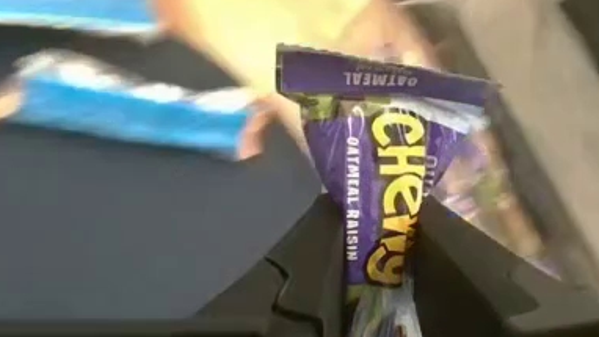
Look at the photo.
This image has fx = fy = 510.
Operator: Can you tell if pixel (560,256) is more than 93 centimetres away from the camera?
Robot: No
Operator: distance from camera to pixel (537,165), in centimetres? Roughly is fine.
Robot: Approx. 40 centimetres
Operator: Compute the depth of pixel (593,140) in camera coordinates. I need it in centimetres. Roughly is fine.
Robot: Approx. 216 centimetres
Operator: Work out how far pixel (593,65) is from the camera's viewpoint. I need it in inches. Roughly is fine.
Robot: Approx. 94 inches
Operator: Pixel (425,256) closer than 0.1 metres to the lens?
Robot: Yes
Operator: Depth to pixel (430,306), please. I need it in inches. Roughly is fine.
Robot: Approx. 3 inches
